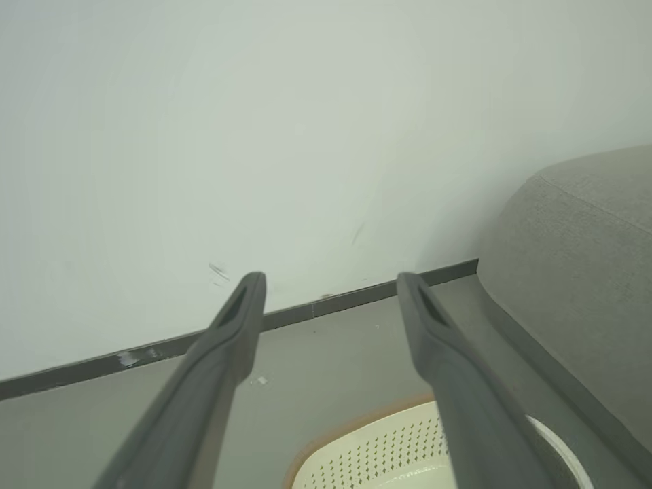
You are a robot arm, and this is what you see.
1. Which one is less deep in the scene, the seat @ (638, 285) or the surface at (449, 225)?
The seat @ (638, 285).
2. Assess if the surface at (634, 202) is at a larger distance from the camera than the surface at (534, 100). Yes or no?
No.
3. Depth reading at the surface at (371, 370)?
57.8cm.
4. Of the two, the surface at (24, 236) and the surface at (651, 256), which is closest to the camera?
The surface at (651, 256).
